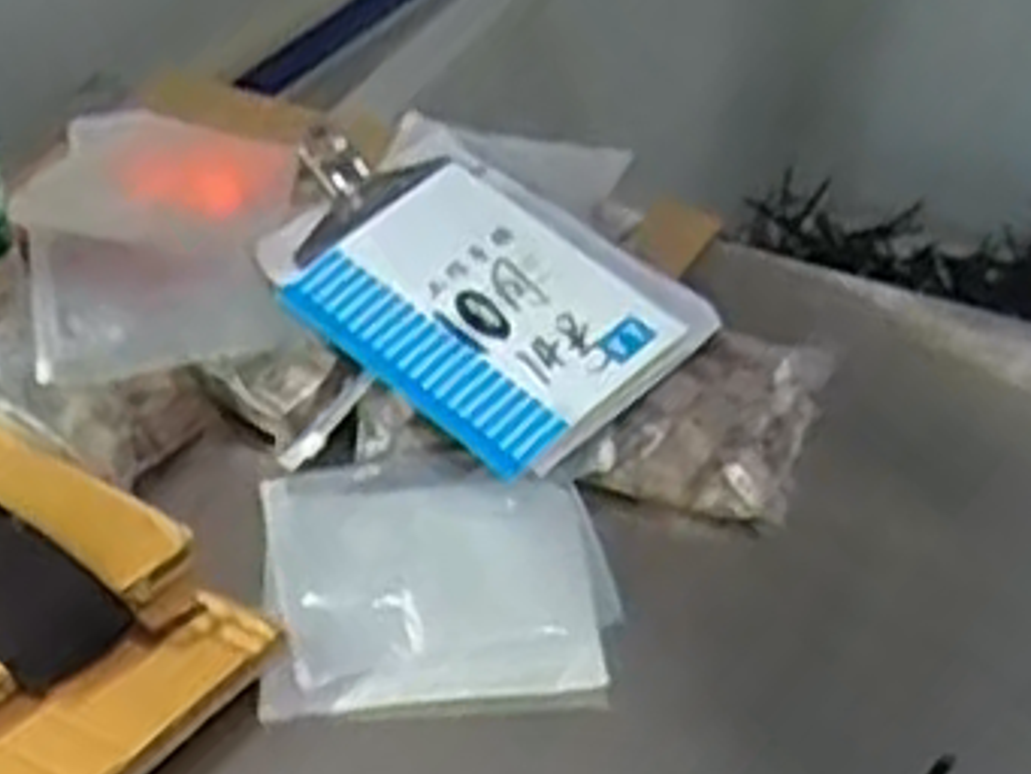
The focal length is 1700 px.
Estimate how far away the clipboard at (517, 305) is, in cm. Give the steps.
Endpoints: (282, 305), (711, 305)
Actual span ≈ 22.5 cm
Span in the image = 711 − 282 = 429 px
Depth = focal length × actual span ÷ span in the image = 1700 × 22.5 ÷ 429 = 89.2 cm
